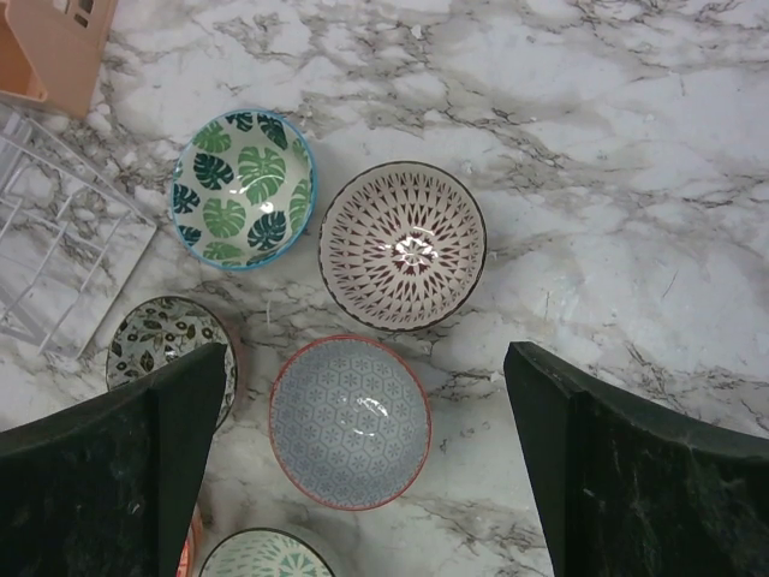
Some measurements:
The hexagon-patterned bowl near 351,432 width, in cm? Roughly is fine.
That'd be about 11 centimetres.
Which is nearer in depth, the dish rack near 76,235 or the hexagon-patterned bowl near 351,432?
Should be the hexagon-patterned bowl.
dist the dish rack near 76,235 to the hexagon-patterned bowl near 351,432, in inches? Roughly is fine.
13 inches or so.
